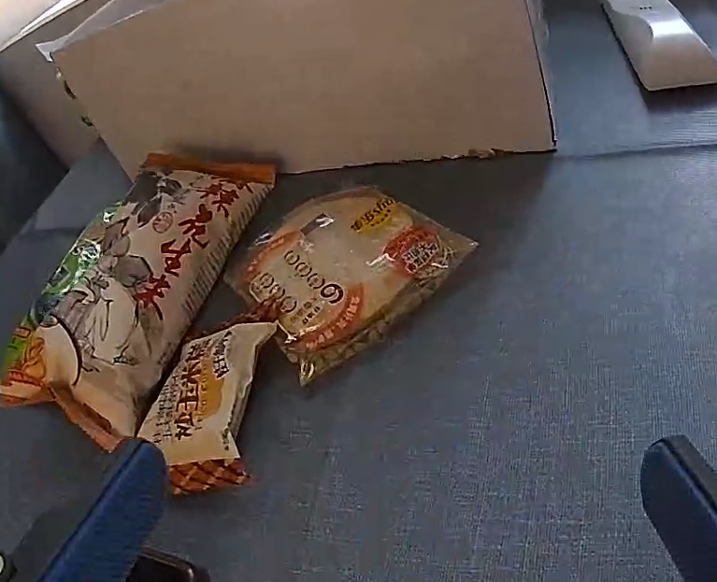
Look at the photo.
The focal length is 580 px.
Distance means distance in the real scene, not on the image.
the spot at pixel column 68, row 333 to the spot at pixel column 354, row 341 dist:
5 inches
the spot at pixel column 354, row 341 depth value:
8 inches
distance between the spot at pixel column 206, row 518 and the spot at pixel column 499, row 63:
9 inches
